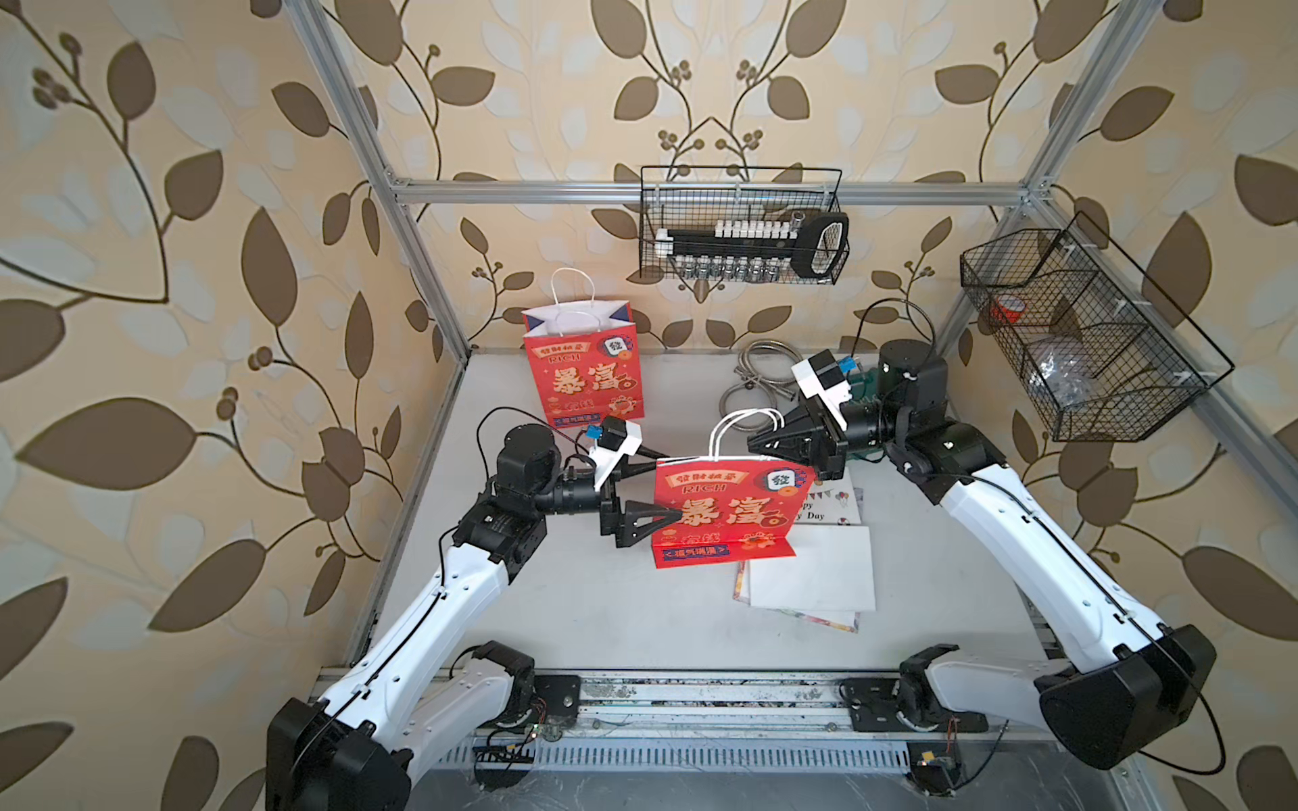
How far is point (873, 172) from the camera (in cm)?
91.4
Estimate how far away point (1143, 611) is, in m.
0.41
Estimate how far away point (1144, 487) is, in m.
0.73
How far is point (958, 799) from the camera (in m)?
0.69
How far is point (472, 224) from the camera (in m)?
1.00
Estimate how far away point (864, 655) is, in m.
0.81
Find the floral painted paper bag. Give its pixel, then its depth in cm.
(848, 620), 83.2 cm
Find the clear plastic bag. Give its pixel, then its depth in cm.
(1062, 377), 71.3 cm
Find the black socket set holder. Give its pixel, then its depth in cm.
(816, 245), 85.2 cm
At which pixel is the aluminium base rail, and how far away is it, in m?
(637, 722), 0.740 m
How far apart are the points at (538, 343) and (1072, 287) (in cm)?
90.3
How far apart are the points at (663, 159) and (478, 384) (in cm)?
68.3
